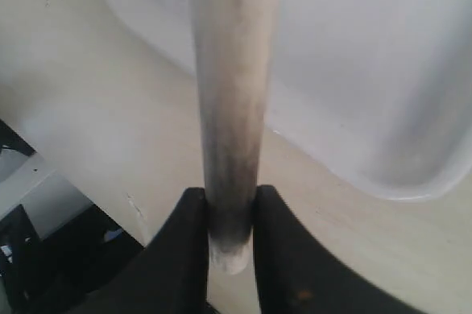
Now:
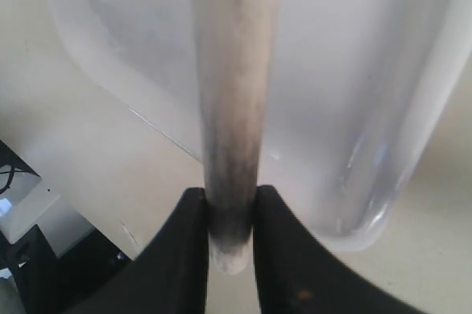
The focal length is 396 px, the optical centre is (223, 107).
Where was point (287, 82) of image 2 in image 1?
[371, 21]
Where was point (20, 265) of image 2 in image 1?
[2, 247]
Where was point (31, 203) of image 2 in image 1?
[16, 182]
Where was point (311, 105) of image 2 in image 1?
[397, 45]
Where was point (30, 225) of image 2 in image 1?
[14, 204]
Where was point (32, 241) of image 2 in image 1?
[15, 223]
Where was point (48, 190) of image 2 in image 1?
[35, 170]
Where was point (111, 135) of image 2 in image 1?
[133, 99]
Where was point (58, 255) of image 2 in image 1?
[42, 237]
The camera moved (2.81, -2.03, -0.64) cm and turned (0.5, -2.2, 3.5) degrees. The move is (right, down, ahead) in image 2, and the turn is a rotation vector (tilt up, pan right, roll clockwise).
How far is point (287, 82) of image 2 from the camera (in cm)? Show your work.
Same point in image 1: (371, 21)
Lens distortion: small
With the camera's turn undone = (371, 21) rotated by (-0.5, 2.2, -3.5) degrees = (383, 14)
Shift in x = 383 - 287 = 96 px
Pixels from centre = 383 - 223 = 160 px
Depth = (focal length × move right - pixels from centre × move ahead) / shift = (396 × 2.81 - 160 × (-0.64)) / 96 = (1112.76 - (-102.4)) / 96 = 1215.16 / 96 = 12.7 cm
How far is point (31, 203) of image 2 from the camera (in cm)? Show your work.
Same point in image 1: (16, 182)
Lens distortion: small
With the camera's turn undone = (16, 182) rotated by (-0.5, 2.2, -3.5) degrees = (40, 196)
Shift in x = 40 - 31 = 9 px, too small to triangulate
Depth ≈ 113.6 cm
